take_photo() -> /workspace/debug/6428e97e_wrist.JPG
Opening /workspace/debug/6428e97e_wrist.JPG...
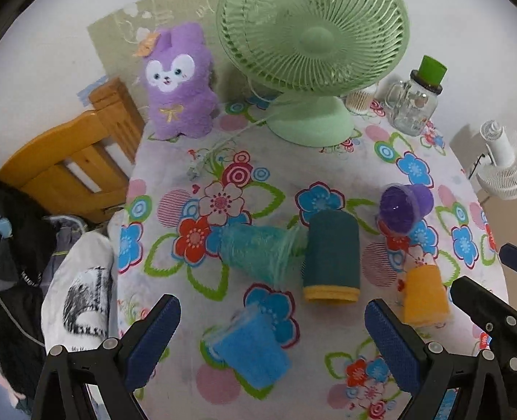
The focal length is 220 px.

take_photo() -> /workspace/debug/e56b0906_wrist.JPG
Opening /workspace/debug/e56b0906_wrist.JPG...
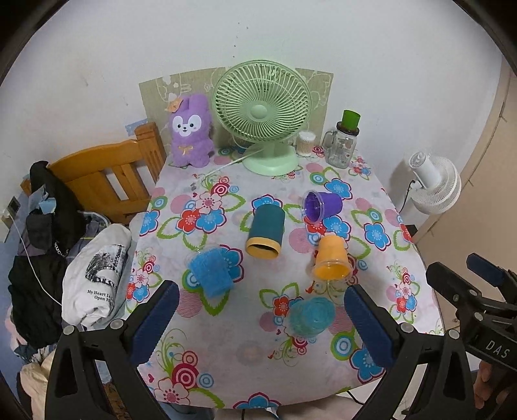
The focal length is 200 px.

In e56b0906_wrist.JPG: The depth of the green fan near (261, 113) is 14.4 inches.
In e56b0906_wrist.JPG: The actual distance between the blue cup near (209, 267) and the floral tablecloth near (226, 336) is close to 5.0 inches.
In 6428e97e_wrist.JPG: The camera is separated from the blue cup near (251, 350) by 7.2 inches.
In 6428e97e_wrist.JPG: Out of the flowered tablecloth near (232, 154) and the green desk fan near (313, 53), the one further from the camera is the flowered tablecloth.
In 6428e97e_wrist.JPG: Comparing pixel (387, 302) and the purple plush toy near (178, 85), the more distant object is the purple plush toy near (178, 85).
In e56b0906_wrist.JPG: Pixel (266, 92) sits 12.9 inches from the camera.
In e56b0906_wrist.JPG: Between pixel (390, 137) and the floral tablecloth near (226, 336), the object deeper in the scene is pixel (390, 137).
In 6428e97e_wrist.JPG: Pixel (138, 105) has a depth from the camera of 16.2 inches.
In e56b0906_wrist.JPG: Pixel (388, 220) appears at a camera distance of 18.5 inches.
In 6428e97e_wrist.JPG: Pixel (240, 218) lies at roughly 12.5 inches from the camera.
